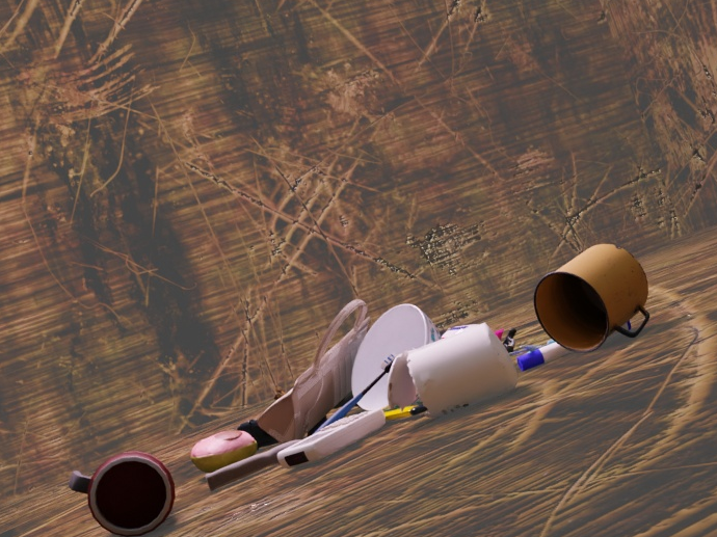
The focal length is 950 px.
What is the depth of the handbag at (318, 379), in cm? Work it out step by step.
Opposite edges: (366, 304), (264, 431)
Real span ≈ 21.2 cm
Span in the image = sqrt((366 - 264)^2 + (431 - 304)^2) = 163 px
Distance = focal length * real span / span in the image = 950 * 21.2 / 163 = 123.6 cm
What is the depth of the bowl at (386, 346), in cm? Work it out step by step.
Opposite edges: (428, 315), (359, 406)
Real span ≈ 14.4 cm
Span in the image = sqrt((428 - 359)^2 + (406 - 315)^2) = 114 px
Distance = focal length * real span / span in the image = 950 * 14.4 / 114 = 120.0 cm
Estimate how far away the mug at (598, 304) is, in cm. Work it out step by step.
Opposite edges: (533, 297), (647, 297)
Real span ≈ 13.1 cm
Span in the image = 647 - 533 = 114 px
Distance = focal length * real span / span in the image = 950 * 13.1 / 114 = 109.2 cm
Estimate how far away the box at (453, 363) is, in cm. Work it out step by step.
Opposite edges: (388, 404), (512, 358)
Real span ≈ 14.0 cm
Span in the image = sqrt((512 - 388)^2 + (404 - 358)^2) = 132 px
Distance = focal length * real span / span in the image = 950 * 14.0 / 132 = 100.8 cm
